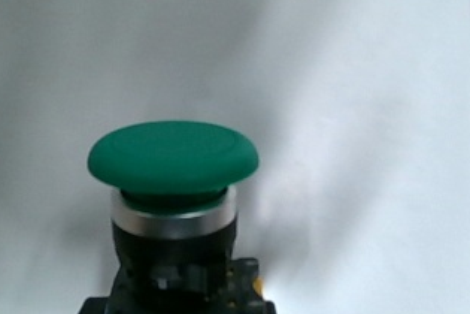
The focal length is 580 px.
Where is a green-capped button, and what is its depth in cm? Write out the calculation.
Pixel: (173, 159)
Endpoints: (88, 159), (257, 159)
Apparent span = 257 - 88 = 169 px
Real span ≈ 3.9 cm
Depth = focal length * real span / apparent span = 580 * 3.9 / 169 = 13.4 cm
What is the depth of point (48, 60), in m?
0.184
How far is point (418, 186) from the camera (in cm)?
18.9
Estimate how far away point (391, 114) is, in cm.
18.7
